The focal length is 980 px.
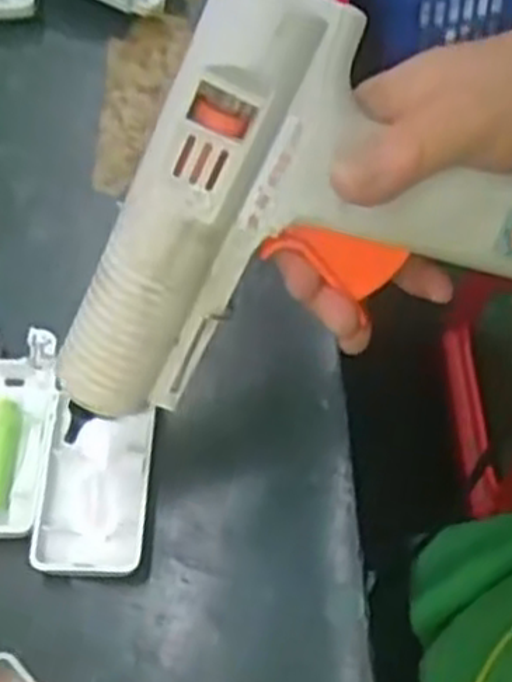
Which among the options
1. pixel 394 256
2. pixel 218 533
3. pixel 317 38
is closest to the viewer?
pixel 317 38

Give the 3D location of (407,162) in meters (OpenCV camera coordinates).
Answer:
(0.051, -0.059, 0.329)

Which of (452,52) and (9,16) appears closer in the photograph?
(452,52)

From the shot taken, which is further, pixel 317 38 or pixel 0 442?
pixel 0 442

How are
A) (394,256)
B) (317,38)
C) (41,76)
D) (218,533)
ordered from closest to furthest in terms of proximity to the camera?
(317,38) → (394,256) → (218,533) → (41,76)

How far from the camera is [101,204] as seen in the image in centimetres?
50.8

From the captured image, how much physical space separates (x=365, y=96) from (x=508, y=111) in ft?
0.196

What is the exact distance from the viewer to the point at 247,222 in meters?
0.356

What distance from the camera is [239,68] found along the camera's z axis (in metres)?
0.329

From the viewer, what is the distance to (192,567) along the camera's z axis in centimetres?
41.2

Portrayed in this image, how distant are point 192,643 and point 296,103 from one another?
8.51 inches

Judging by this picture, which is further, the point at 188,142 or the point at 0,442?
the point at 0,442

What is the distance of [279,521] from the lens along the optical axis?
0.420 m

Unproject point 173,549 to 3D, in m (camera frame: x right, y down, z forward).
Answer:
(-0.035, 0.089, 0.416)

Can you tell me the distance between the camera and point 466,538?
1.742 feet

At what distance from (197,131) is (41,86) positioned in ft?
0.753

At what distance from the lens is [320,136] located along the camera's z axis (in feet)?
1.145

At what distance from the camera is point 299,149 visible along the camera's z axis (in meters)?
0.350

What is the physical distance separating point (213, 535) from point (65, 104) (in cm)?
25.1

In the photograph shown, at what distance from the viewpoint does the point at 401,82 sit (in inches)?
14.09

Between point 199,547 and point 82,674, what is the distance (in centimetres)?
7.0

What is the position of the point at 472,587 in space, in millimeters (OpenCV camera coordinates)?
(115, 131, 508)

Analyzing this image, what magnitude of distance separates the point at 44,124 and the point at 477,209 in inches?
10.26
